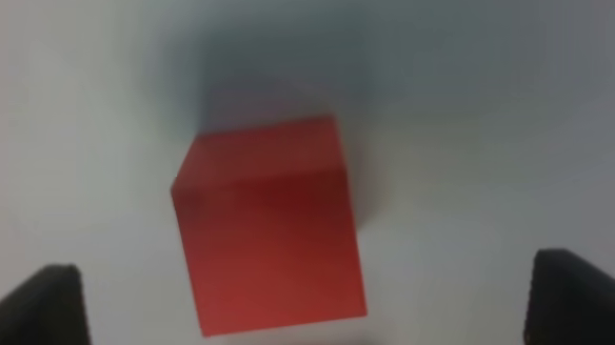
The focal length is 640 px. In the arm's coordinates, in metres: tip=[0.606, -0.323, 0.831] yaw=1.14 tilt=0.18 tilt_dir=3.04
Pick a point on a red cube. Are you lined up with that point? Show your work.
Red cube: at (269, 226)
Where the gripper would land: (293, 225)
Error right in the picture ≈ -0.006 m
Error up in the picture ≈ -0.001 m
Picture right, in the arm's axes = (cos(yaw), sin(yaw)) = (cos(1.14), sin(1.14)) = (0.418, 0.909)
Picture up, in the arm's axes = (-sin(yaw), cos(yaw)) = (-0.909, 0.418)
Move = error right * picture right + error up * picture up = -0.006 * (0.418, 0.909) + (-0.001) * (-0.909, 0.418) = (-0.002, -0.006) m
Goal = tip + move = (0.606, -0.323) + (-0.002, -0.006) = (0.604, -0.329) m
Distance to move = sqrt((-0.002)^2 + (-0.006)^2) = 0.006 m
Lined up (within 0.02 m)? 0.006 < 0.02, so yes
